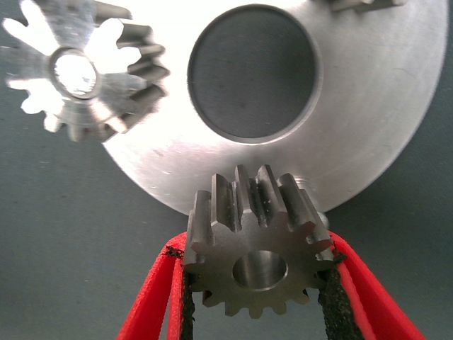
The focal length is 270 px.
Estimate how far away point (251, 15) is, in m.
0.10
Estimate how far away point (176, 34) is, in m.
0.10
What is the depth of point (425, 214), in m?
0.14
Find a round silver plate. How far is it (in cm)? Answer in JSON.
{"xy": [379, 58], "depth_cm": 10.0}
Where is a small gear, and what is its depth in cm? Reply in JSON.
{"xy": [258, 244], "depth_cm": 7.2}
